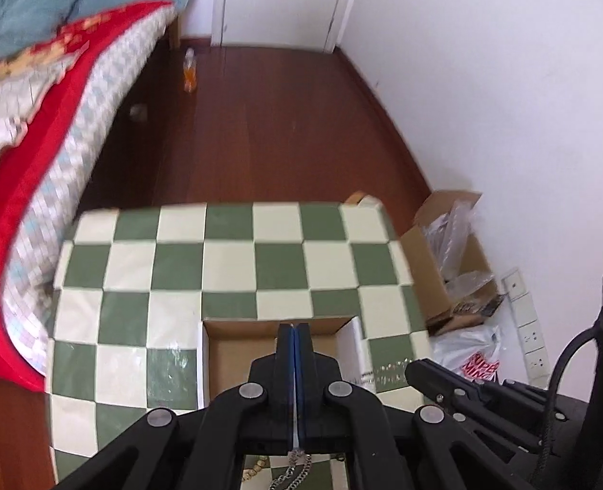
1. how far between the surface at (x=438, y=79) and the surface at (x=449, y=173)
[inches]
About 16.5 in.
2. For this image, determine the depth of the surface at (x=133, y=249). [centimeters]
About 38.9 cm.
